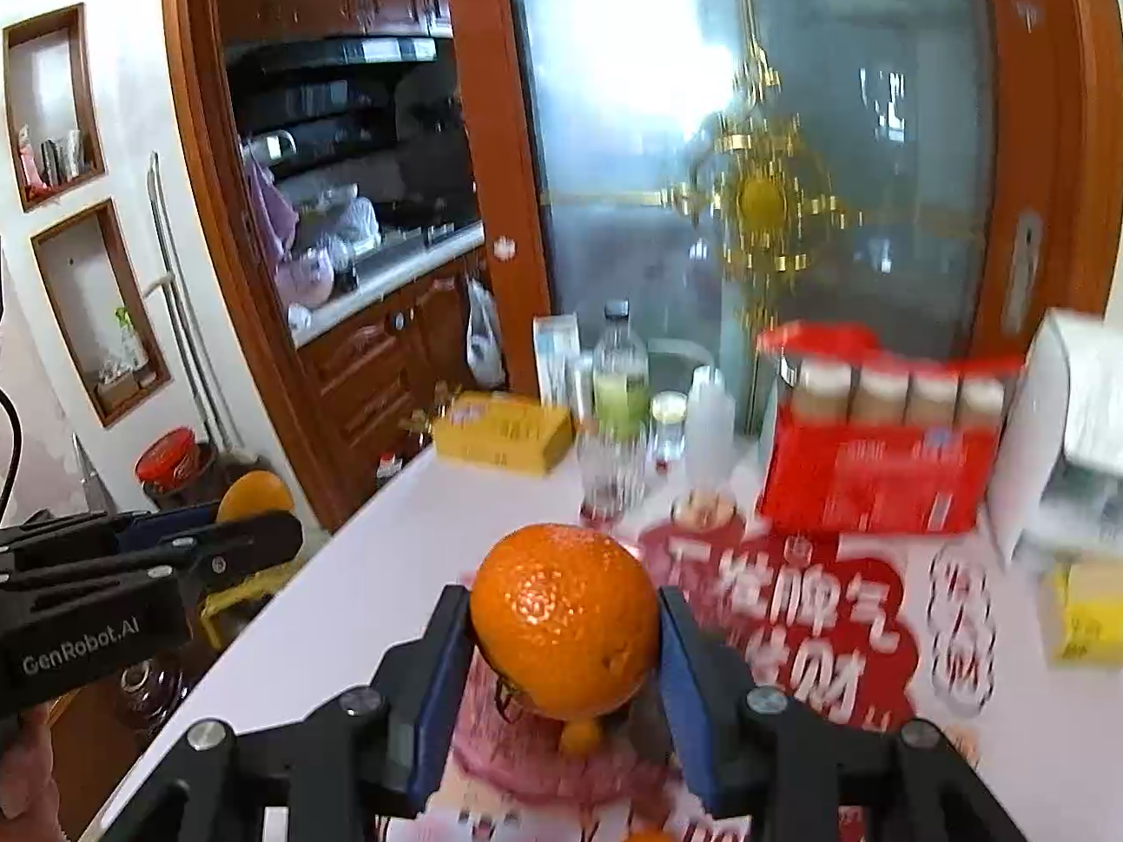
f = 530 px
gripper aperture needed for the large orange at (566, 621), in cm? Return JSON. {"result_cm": 4}
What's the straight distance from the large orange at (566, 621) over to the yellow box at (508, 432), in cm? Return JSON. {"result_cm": 63}
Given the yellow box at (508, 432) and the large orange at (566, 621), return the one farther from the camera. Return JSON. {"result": "yellow box"}
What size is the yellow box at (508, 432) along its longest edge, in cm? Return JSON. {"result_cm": 20}
